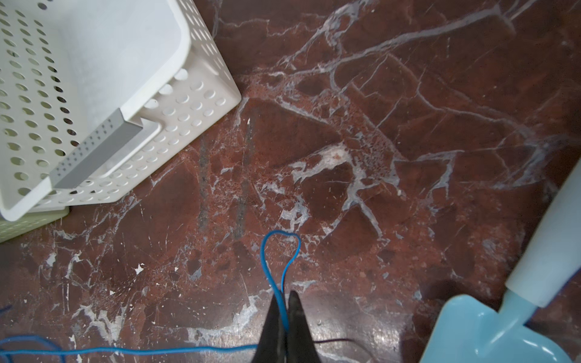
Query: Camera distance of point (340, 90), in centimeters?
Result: The camera is 17 cm from point (340, 90).
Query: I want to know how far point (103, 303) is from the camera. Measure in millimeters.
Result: Roughly 241 mm from the viewpoint.
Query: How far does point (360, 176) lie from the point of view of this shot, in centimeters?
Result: Depth: 16 cm.
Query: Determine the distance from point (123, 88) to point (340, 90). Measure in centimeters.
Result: ~25 cm
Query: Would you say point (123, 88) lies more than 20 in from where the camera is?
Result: no
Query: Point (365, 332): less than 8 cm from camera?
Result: no
